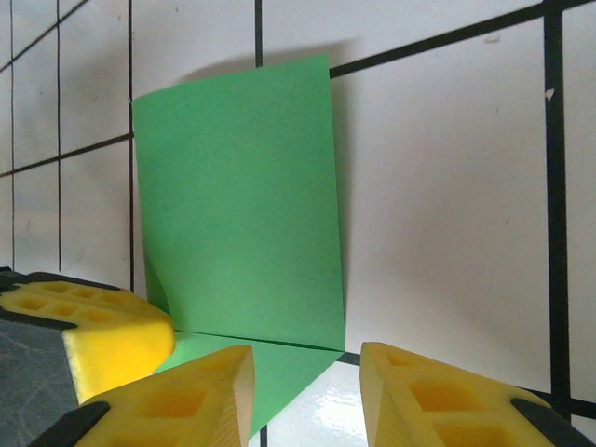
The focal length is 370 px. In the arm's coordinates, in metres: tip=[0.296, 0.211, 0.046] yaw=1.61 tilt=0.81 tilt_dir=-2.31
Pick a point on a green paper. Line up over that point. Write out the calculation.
Green paper: pixel (237, 157)
Going straight down, the gripper lands at: (370, 335)
Offset right in the picture ≈ -0.046 m
Offset up in the picture ≈ 0.066 m
Picture right, in the arm's axes = (cos(yaw), sin(yaw)) = (cos(1.61), sin(1.61)) = (-0.039, 0.999)
Picture up, in the arm's axes = (-sin(yaw), cos(yaw)) = (-0.999, -0.039)
Move = offset right × picture right + offset up × picture up = -0.046 × (-0.039, 0.999) + 0.066 × (-0.999, -0.039) = (-0.064, -0.049) m
Goal = tip + move = (0.296, 0.211) + (-0.064, -0.049) = (0.232, 0.162) m
Length of the move = √((-0.064)² + (-0.049)²) = 0.081 m
Lined up already (within 0.02 m)? 0.081 ≥ 0.02, so no
